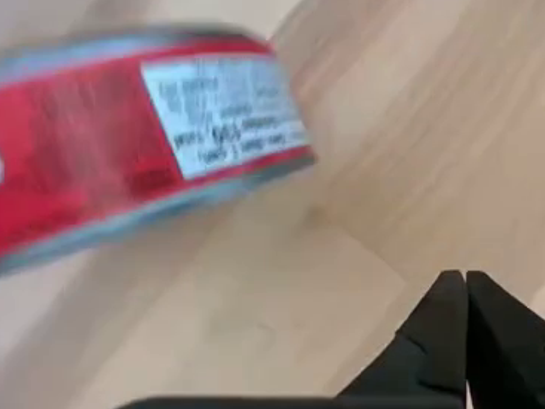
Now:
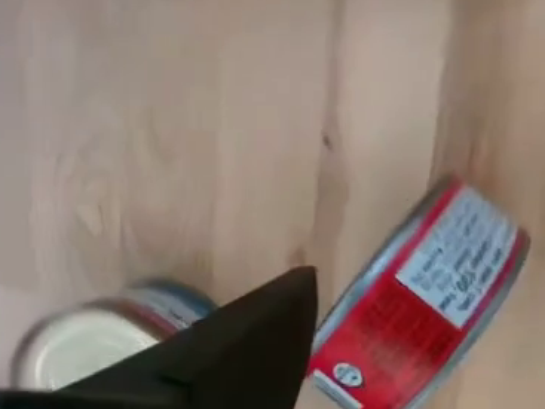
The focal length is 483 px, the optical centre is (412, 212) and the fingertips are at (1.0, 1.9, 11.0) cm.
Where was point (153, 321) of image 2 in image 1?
out of view
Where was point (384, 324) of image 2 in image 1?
[82, 114]
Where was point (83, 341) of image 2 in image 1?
out of view
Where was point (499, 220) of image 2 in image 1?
[296, 119]
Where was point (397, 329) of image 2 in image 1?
[98, 131]
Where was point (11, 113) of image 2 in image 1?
out of view
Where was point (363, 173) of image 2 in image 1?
[174, 11]
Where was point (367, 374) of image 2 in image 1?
[11, 168]
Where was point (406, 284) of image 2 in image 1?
[148, 87]
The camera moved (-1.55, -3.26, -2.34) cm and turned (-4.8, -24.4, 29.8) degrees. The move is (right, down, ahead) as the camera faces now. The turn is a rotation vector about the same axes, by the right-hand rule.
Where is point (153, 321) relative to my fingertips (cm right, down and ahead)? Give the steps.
In image 1: out of view, so can't triangulate
Depth ≈ 19.3 cm
Right of the camera ≈ -10.5 cm
Down from the camera ≈ 4.4 cm
Offset = (right, down, depth) − fingertips = (-10.5, 4.4, 19.3) − (1.0, 1.9, 11.0) = (-11.5, 2.5, 8.3) cm
Between the fingers? no
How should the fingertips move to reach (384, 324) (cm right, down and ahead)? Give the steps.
In image 1: (82, 114)
Lens distortion: small
Corrected for the turn = (82, 114) rotated by (4.8, 24.4, -29.8) degrees = (306, 195)
Shift in y = 195 − 324 = -129 px
Pixels from centre = 195 − 212 = -17 px
Depth = (focal length × move down − pixels from centre × move ahead) / shift = (483 × (-3.26) − (-17) × (-2.34)) / (-129) = (-1574.58 − 39.78) / (-129) = -1614.36 / (-129) = 12.5 cm
Right of the camera = (x − centre x) × depth / focal length = (384 − 412) × 12.5 / 483 = -0.7 cm
Down from the camera = (y − centre y) × depth / focal length = (324 − 212) × 12.5 / 483 = 2.9 cm
Offset = (right, down, depth) − fingertips = (-0.7, 2.9, 12.5) − (1.0, 1.9, 11.0) = (-1.7, 1.0, 1.5) cm
Between the fingers? maybe
